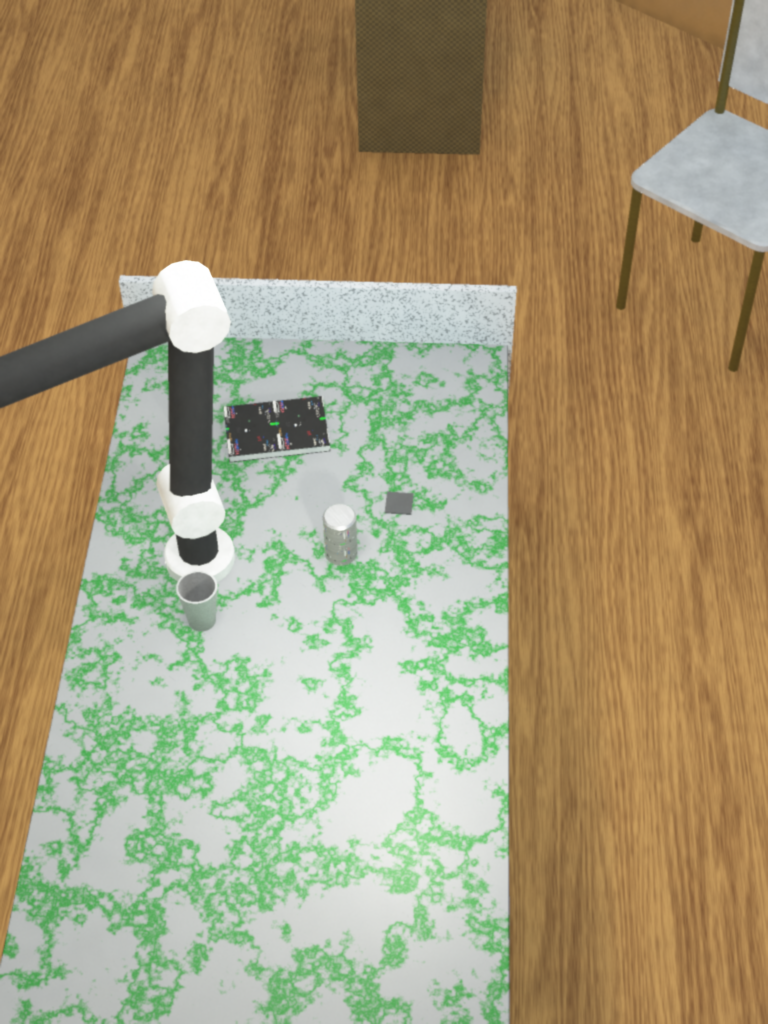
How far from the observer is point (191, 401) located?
9.208 ft

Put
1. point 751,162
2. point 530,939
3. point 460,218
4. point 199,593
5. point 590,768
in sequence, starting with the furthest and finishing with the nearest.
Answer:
point 460,218, point 751,162, point 590,768, point 530,939, point 199,593

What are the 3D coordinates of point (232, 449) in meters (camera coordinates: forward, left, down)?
(3.373, 0.321, -0.132)

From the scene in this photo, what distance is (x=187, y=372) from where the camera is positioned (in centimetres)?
275.5

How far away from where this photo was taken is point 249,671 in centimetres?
303.6

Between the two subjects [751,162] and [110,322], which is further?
[751,162]

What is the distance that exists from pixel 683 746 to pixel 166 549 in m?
1.287

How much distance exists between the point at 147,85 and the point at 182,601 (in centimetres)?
275.4

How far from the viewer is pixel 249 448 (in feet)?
11.070

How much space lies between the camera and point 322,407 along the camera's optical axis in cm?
344.8

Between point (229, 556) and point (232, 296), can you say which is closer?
point (229, 556)

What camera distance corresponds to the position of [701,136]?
4.309m

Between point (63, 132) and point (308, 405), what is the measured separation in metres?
2.093

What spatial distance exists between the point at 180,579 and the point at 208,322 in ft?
1.954

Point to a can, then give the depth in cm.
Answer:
[340,534], 311.4 cm

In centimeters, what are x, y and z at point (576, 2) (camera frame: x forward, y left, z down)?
(553.0, -66.8, -176.9)

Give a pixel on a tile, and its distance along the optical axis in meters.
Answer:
(399, 503), 3.293 meters

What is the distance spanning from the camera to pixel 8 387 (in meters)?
2.654

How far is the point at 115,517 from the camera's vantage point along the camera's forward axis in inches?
129.17
